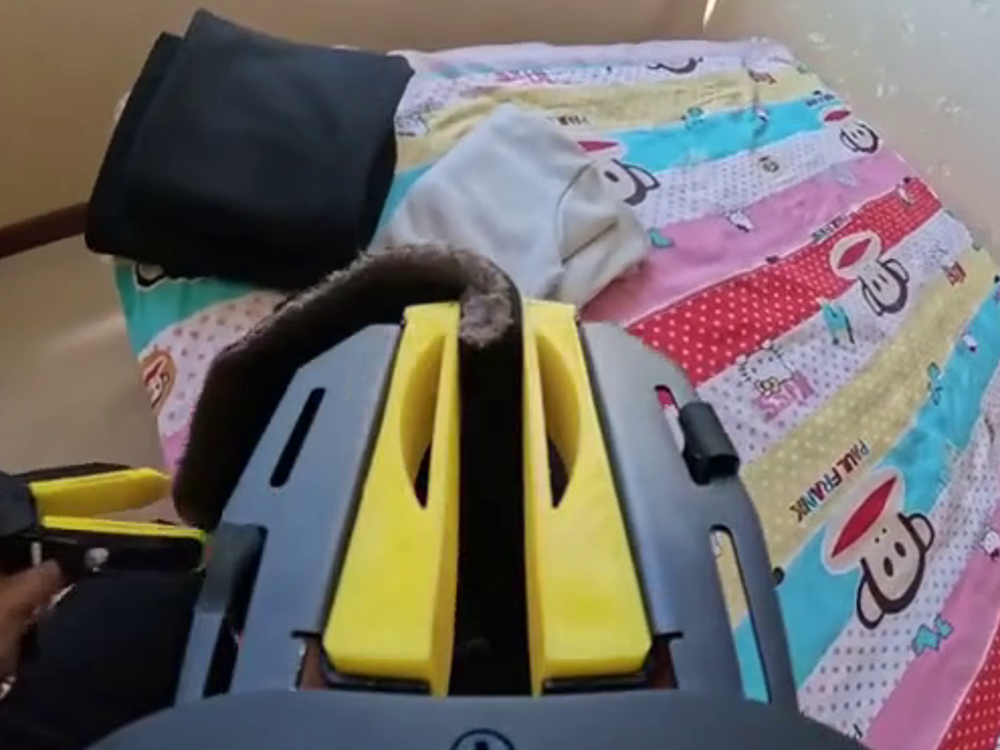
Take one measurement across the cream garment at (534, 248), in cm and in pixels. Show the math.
Physical size ≈ 24.6 cm
Edge pixels: (444, 158), (587, 301)
Apparent size = √((587 − 444)² + (301 − 158)²) = 202 px
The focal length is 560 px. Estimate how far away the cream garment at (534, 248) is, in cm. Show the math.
Distance from the camera = focal length × physical size ÷ apparent size = 560 × 24.6 ÷ 202 = 68.2 cm
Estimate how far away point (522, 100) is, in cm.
88.2
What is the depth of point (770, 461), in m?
0.598
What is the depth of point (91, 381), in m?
1.007
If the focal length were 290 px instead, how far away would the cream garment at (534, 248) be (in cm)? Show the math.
Distance from the camera = focal length × physical size ÷ apparent size = 290 × 24.6 ÷ 202 = 35.3 cm
